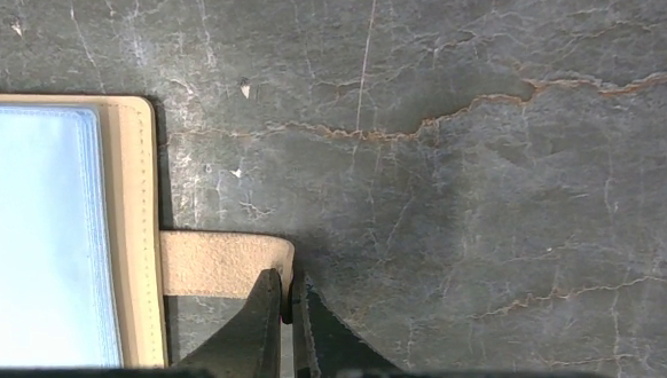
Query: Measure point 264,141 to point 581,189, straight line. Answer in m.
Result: 0.09
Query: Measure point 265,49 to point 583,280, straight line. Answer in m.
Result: 0.11
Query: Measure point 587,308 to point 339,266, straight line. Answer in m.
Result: 0.07
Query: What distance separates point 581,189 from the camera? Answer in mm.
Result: 139
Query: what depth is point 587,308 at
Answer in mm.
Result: 146
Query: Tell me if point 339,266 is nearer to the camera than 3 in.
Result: No
